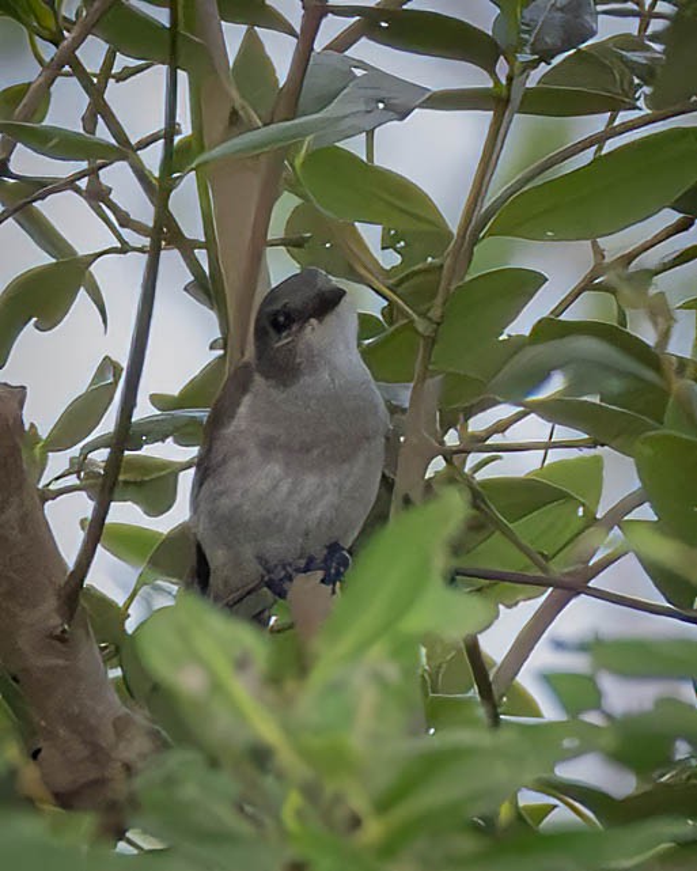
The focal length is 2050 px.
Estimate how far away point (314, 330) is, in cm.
84.3
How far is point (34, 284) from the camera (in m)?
0.703
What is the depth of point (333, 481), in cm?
82.1
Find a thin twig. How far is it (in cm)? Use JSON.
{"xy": [446, 284], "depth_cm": 60.4}
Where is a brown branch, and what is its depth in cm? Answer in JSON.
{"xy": [561, 595], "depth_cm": 64.8}
